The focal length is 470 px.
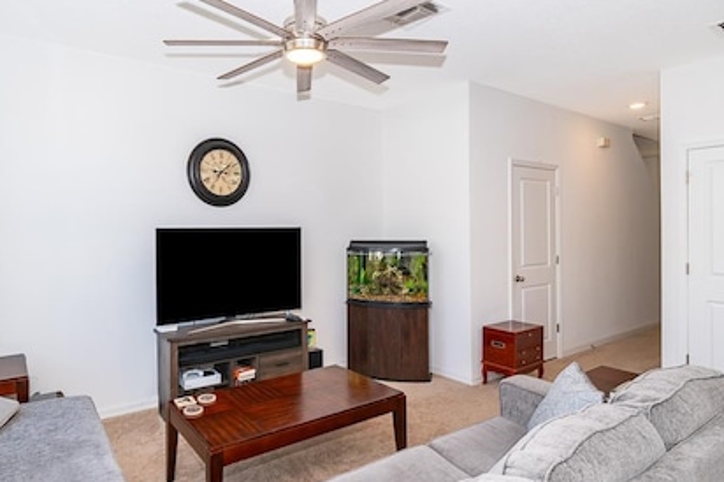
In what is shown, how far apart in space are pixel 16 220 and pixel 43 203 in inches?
7.7

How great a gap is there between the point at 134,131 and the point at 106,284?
1.15 meters

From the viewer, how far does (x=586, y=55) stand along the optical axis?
3.74 m

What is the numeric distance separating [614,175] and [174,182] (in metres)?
5.09

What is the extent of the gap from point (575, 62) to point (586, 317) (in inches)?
115

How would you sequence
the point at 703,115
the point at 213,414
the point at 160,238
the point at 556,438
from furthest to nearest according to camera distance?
the point at 703,115
the point at 160,238
the point at 213,414
the point at 556,438

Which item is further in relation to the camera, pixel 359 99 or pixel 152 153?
pixel 359 99

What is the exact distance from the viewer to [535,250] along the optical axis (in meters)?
5.00

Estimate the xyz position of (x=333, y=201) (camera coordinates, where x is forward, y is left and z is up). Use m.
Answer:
(4.55, 0.31, 0.39)

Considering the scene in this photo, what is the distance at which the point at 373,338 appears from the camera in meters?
4.42

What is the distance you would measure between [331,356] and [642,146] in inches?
222

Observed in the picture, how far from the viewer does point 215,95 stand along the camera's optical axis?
3.70 metres

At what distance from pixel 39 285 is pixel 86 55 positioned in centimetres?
164

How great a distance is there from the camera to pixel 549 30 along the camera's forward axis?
3.25m

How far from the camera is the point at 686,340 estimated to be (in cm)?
416

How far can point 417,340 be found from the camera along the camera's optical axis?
4318mm

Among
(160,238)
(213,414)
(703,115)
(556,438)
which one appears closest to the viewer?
(556,438)

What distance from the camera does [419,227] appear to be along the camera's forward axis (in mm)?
4700

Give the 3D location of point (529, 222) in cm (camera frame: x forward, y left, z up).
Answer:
(491, -159, 19)

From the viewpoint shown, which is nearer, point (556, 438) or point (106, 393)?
point (556, 438)

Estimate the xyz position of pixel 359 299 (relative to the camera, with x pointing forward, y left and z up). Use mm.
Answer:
(4517, 58, -551)

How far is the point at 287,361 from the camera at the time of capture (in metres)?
3.69

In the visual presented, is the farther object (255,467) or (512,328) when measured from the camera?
(512,328)
